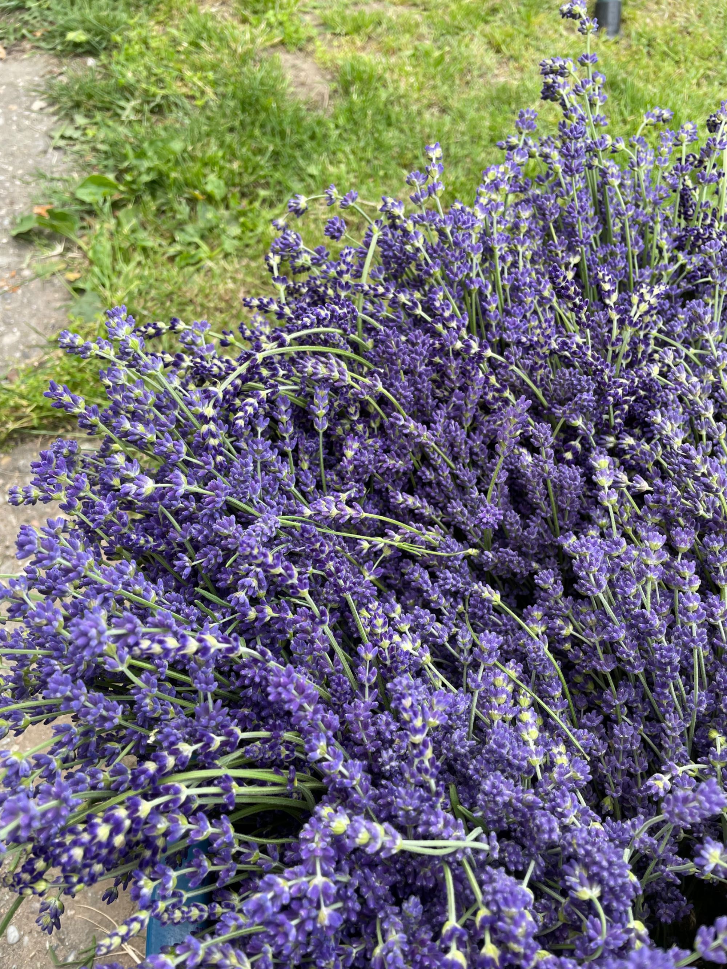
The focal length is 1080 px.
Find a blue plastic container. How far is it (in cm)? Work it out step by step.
Position in the image: (181, 927)
Endpoints: (154, 955), (208, 842)
Size in the image = √((208 − 154)² + (955 − 842)²) = 125 px
True size ≈ 9.0 cm
Distance = focal length × true size ÷ size in the image = 1080 × 9.0 ÷ 125 = 77.8 cm
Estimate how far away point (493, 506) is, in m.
0.912
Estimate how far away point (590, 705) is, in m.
0.906
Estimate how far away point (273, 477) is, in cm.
90.0
